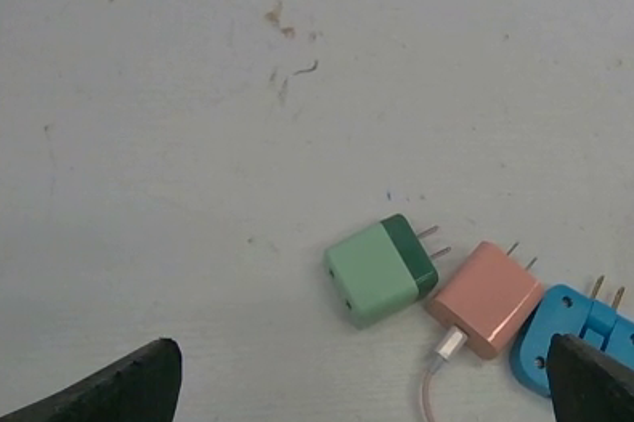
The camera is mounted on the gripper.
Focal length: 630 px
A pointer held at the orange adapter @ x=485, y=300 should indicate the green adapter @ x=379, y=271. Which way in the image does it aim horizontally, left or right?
left
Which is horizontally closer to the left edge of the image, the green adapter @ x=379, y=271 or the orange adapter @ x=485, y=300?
the green adapter
